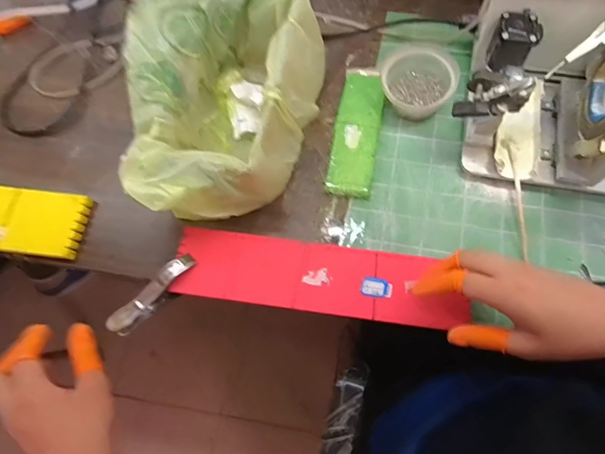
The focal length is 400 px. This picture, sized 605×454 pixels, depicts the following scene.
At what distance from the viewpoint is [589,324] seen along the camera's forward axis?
0.30m

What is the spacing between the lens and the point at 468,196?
19.19 inches

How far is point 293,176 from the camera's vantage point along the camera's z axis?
1.723 feet

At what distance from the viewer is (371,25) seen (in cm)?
59.3

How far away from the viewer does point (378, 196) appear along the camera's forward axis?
50.1cm

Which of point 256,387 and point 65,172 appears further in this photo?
point 256,387

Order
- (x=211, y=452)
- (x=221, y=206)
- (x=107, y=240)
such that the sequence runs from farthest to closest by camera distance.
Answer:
(x=211, y=452) > (x=107, y=240) > (x=221, y=206)

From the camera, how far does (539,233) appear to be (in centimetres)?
46.2

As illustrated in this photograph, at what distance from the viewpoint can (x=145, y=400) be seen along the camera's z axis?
1.12 meters

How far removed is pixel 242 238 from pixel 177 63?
0.704ft

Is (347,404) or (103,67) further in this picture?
(103,67)

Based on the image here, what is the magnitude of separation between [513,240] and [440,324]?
0.473ft

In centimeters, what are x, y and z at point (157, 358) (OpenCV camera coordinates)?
(-40.5, 37.1, 116.9)

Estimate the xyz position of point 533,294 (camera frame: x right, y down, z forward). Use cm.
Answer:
(19.0, 5.5, 30.9)

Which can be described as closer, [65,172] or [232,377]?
[65,172]

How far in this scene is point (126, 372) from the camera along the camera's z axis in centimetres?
113.1

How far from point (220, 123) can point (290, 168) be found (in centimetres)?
11.7

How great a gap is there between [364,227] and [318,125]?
0.16m

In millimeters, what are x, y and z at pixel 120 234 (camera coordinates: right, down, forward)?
(-235, 10, 545)

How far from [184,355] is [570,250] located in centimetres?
105.0

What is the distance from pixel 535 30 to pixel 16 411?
2.144 feet

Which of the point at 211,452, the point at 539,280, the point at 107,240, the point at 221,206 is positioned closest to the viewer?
the point at 539,280

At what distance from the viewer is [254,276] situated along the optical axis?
1.574 feet
